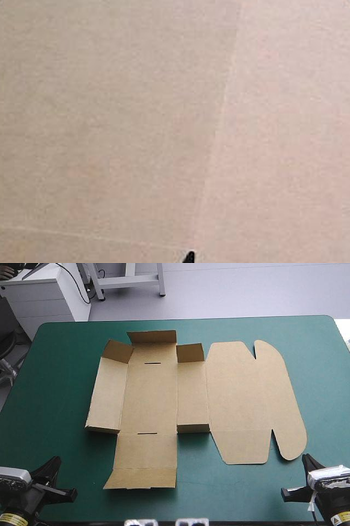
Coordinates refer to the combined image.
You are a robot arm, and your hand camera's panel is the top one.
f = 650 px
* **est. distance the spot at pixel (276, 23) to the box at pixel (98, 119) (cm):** 18.6
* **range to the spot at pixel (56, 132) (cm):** 39.4
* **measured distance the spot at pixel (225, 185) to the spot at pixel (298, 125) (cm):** 7.8
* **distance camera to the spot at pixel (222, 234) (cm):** 34.0
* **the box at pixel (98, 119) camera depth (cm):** 40.7
